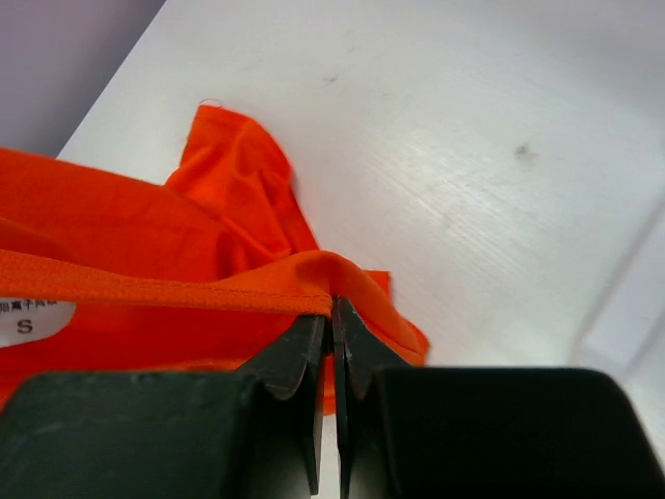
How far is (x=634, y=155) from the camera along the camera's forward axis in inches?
11.50

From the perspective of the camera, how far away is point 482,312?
1.011 ft

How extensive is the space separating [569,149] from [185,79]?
40.8cm

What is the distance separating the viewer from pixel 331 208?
0.37 metres

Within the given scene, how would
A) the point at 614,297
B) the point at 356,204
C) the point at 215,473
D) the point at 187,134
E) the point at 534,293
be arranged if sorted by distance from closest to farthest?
the point at 215,473, the point at 614,297, the point at 534,293, the point at 356,204, the point at 187,134

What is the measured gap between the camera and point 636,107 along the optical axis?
0.977 ft

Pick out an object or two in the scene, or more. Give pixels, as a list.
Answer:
- white size label (30, 318)

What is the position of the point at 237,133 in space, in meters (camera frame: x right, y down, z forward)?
(-0.093, -0.116, 0.417)

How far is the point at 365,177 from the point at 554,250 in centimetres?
16.3

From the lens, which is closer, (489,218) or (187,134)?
(489,218)

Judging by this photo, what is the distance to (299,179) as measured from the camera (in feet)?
1.28

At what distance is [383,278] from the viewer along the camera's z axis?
33.3 cm

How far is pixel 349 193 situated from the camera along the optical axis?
0.37 metres

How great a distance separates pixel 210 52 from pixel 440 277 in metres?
0.37

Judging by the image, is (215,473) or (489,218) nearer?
(215,473)

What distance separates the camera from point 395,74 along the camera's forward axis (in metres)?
0.38

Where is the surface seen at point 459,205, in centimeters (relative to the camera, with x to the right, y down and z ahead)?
(10.6, -3.4, 33.1)

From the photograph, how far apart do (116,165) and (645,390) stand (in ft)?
1.80
